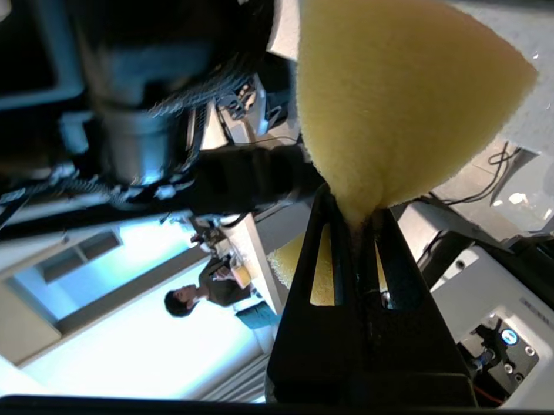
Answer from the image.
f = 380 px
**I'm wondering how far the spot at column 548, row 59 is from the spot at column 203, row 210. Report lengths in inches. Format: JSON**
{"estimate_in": 12.9}

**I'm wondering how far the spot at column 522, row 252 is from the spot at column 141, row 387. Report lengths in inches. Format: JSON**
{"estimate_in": 159.6}

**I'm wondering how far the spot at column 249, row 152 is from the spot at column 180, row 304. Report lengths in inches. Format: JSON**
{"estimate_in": 122.1}

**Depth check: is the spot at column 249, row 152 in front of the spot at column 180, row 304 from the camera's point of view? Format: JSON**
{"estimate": true}

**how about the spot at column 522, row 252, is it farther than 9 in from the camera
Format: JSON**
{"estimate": true}

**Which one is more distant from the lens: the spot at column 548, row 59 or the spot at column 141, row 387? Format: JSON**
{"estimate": "spot at column 141, row 387"}

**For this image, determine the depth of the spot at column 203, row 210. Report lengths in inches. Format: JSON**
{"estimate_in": 16.2}

